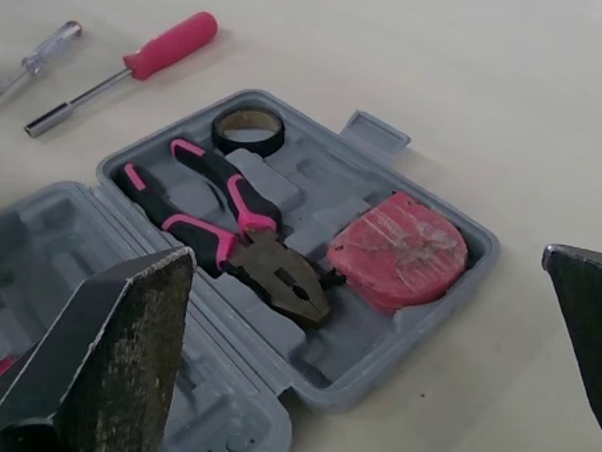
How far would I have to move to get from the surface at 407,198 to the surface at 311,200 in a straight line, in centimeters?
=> 5.3 centimeters
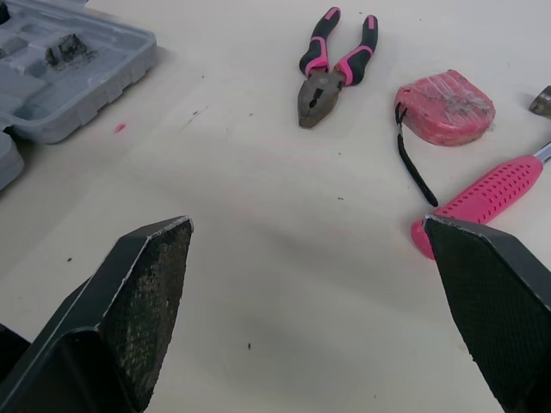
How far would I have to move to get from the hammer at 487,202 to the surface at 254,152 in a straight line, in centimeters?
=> 13.9 centimeters
